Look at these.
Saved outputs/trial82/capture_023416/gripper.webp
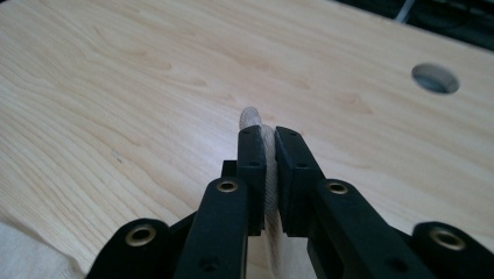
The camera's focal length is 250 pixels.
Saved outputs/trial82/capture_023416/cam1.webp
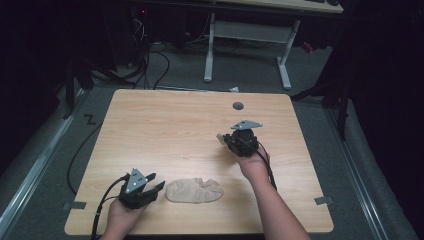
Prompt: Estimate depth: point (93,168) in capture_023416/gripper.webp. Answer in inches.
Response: 8.6

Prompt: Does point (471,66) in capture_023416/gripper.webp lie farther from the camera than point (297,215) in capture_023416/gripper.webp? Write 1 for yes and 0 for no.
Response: 1

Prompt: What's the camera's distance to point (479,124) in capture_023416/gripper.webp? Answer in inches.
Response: 9.7

